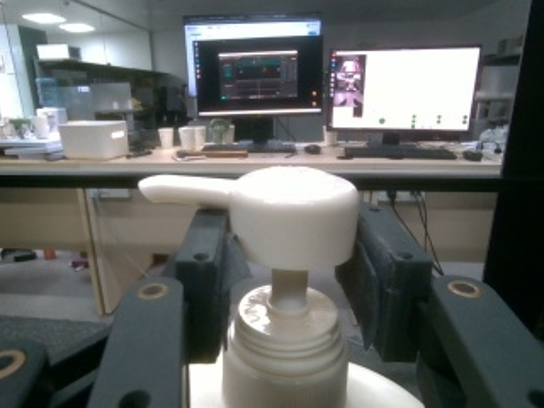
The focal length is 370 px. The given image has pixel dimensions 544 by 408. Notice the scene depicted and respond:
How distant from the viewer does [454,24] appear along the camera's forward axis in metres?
3.812

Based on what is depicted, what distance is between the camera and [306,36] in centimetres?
165.9

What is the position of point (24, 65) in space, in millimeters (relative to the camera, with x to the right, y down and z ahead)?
(-3116, -1747, 4473)

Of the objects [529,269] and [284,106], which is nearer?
[529,269]

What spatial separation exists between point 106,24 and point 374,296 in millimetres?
5326

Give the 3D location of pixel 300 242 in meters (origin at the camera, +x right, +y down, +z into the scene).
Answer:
(0.006, 0.008, 0.081)

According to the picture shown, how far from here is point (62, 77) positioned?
15.080 ft

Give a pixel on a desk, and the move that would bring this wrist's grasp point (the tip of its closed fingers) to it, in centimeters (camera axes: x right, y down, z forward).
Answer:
(220, 162), offset (-21.0, -17.2, 134.5)

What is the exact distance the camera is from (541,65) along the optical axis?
0.928 m

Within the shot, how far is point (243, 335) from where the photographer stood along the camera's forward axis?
0.298 ft

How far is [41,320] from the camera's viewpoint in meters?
1.667

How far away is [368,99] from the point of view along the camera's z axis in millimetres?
1630

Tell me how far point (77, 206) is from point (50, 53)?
402.7 centimetres

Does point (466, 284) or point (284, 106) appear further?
point (284, 106)

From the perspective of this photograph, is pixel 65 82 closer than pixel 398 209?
No

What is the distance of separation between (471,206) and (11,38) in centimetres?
533.8

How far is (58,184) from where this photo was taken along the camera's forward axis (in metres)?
1.003

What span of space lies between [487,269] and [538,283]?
0.133 metres
